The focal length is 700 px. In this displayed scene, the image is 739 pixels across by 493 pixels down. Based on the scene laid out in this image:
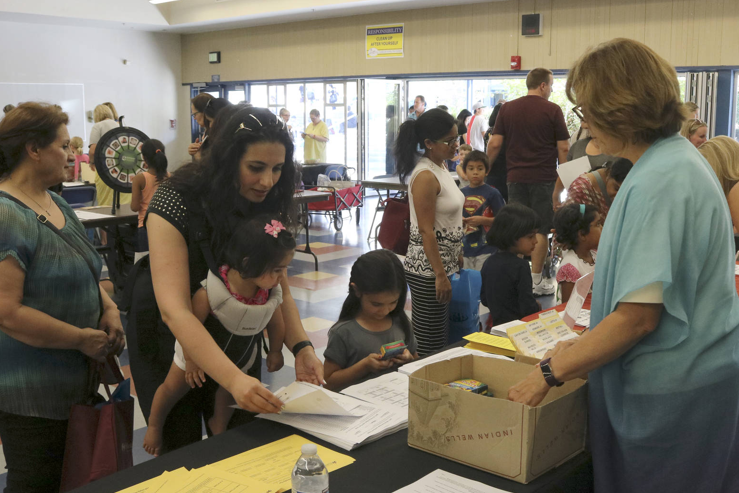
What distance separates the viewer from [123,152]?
19.7 feet

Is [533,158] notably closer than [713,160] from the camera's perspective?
No

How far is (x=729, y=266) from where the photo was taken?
4.57 ft

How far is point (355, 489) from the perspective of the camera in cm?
145

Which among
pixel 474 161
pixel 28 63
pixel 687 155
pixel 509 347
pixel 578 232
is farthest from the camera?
pixel 28 63

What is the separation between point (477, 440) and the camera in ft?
4.93

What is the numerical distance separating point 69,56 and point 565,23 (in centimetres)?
999

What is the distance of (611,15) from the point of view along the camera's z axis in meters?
9.63

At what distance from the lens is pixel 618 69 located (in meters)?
1.39

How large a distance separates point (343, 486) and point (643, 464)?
626 mm

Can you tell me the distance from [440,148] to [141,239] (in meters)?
3.04

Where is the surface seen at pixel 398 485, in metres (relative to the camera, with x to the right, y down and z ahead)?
(0.06, 0.50, 1.47)

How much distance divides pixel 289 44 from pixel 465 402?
13243mm

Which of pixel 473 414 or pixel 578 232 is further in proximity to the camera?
pixel 578 232

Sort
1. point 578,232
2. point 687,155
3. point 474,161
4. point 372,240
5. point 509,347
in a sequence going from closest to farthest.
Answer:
point 687,155
point 509,347
point 578,232
point 474,161
point 372,240

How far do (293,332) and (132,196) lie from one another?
4305 mm

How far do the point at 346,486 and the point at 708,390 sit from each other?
0.76m

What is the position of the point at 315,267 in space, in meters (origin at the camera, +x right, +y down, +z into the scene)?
(-0.58, 0.22, 7.47)

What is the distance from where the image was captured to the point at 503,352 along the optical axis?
7.37ft

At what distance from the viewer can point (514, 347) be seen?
2149 millimetres

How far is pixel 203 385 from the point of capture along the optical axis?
196 cm

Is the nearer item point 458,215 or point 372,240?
point 458,215

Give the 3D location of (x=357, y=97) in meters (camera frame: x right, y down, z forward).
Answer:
(-0.22, -2.84, 13.28)
